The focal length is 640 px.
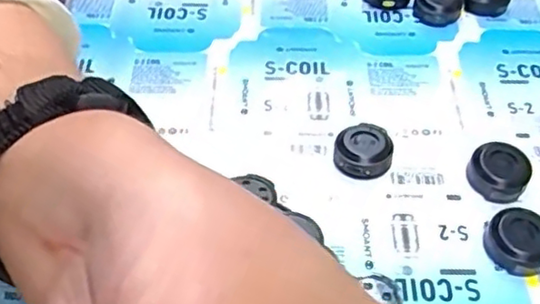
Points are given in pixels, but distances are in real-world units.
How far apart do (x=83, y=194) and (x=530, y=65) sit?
0.32 metres

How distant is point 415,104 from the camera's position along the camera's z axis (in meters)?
0.35

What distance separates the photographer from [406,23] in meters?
0.40

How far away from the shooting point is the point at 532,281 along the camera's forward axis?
0.925ft

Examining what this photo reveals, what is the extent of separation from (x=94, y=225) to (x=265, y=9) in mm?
309

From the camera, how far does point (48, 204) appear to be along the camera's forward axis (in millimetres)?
137

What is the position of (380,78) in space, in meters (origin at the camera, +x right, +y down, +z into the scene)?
(0.064, -0.042, 0.371)

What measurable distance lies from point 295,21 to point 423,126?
4.48 inches

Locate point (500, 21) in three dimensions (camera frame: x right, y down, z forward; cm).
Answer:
(14.6, -8.2, 40.5)

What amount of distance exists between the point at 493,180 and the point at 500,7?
0.481 ft

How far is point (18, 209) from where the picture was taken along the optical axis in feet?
0.49

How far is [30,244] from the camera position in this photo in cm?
14.1

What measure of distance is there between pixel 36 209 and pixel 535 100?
30.1 cm

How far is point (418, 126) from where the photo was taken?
1.130 feet

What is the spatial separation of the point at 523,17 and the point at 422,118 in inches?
4.75

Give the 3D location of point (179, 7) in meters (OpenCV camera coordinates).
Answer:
(-0.058, -0.092, 0.414)

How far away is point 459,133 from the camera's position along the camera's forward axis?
34.2 centimetres

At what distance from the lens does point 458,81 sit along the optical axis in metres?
0.37
